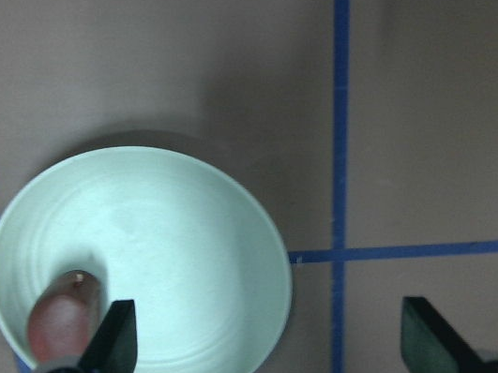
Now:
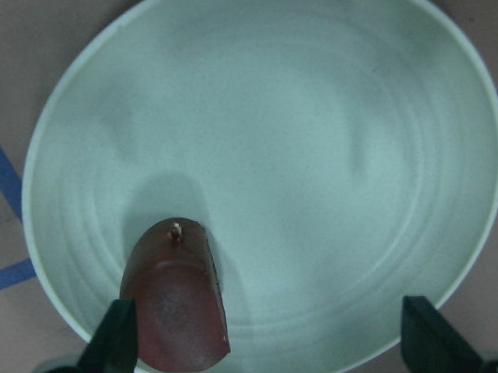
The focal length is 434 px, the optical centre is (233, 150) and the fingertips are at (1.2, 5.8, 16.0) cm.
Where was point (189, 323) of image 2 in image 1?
[66, 338]
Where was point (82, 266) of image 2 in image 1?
[17, 283]
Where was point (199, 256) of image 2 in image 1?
[85, 298]
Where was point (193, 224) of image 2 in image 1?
[92, 278]
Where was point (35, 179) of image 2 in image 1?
[5, 224]
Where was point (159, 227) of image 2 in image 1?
[71, 273]
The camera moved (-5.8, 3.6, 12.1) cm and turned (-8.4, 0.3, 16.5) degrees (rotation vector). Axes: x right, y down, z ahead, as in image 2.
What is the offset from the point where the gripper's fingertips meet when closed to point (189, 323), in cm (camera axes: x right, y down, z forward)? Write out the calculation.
Same point in image 1: (66, 338)
Lens distortion: small
Corrected for the turn = (66, 338) rotated by (8.4, -0.3, -16.5) degrees = (121, 304)
Shift in x = 121 − 189 = -68 px
Pixels from centre = 121 − 233 = -112 px
Depth = (focal length × move right − pixels from centre × move ahead) ÷ shift = (434 × (-5.8) − (-112) × 12.1) ÷ (-68) = (-2517.2 − (-1355.2)) ÷ (-68) = -1162 ÷ (-68) = 17.1 cm
Right of the camera = (x − centre x) × depth ÷ focal length = (189 − 233) × 17.1 ÷ 434 = -1.7 cm
Down from the camera = (y − centre y) × depth ÷ focal length = (323 − 150) × 17.1 ÷ 434 = 6.8 cm
Offset = (right, down, depth) − fingertips = (-1.7, 6.8, 17.1) − (1.2, 5.8, 16.0) = (-2.9, 1.0, 1.1) cm
Is that point where the fingertips would close? maybe
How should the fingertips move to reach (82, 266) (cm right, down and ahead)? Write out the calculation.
Same point in image 1: (17, 283)
Lens distortion: small, but there's too little parallax to triangulate reliably
Estimated depth ≈ 18.6 cm
Right of the camera = (x − centre x) × depth ÷ focal length = (82 − 233) × 18.6 ÷ 434 = -6.5 cm
Down from the camera = (y − centre y) × depth ÷ focal length = (266 − 150) × 18.6 ÷ 434 = 5.0 cm
Offset = (right, down, depth) − fingertips = (-6.5, 5.0, 18.6) − (1.2, 5.8, 16.0) = (-7.7, -0.8, 2.6) cm
Is that point where the fingertips would close? no
